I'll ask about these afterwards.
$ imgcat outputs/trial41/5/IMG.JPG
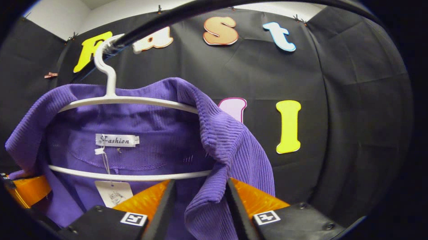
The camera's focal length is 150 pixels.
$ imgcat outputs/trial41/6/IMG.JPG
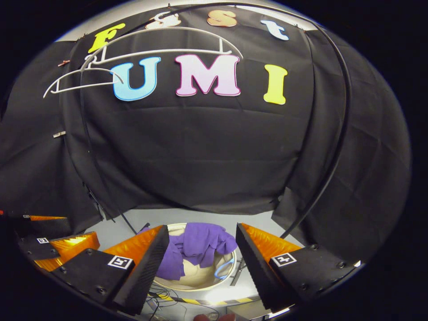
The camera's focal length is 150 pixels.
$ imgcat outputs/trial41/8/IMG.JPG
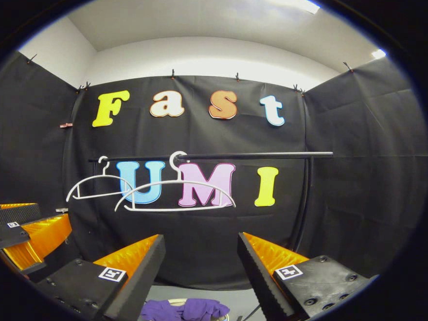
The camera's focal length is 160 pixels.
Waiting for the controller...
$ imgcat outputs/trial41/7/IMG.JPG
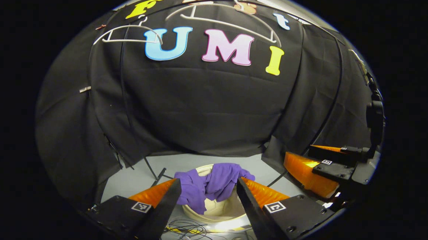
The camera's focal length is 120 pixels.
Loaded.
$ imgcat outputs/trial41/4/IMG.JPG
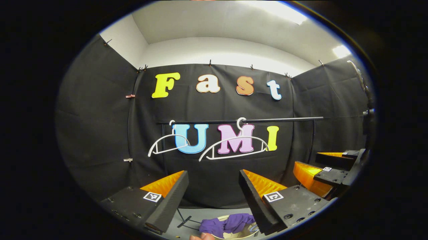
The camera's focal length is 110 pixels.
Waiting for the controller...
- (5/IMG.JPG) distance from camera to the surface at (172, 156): 0.164 meters.
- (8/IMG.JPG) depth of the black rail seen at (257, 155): 0.383 meters.
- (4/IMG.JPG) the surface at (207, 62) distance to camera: 1.054 meters.
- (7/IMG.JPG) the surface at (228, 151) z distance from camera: 1.211 meters.
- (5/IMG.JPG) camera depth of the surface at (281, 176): 0.659 meters.
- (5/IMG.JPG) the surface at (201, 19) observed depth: 0.673 meters.
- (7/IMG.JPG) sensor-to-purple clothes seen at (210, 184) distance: 0.574 meters.
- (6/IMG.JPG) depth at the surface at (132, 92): 0.636 meters.
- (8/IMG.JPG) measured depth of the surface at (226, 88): 1.059 meters.
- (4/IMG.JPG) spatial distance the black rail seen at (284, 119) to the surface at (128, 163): 1.326 meters.
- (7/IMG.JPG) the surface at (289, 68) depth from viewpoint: 0.748 meters.
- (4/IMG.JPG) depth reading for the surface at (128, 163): 0.752 meters.
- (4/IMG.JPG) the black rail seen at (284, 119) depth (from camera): 0.405 meters.
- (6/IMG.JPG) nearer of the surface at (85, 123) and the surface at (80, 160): The surface at (85, 123).
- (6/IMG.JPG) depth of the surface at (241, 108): 0.770 meters.
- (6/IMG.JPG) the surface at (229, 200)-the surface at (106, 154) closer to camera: The surface at (106, 154).
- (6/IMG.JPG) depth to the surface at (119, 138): 0.752 meters.
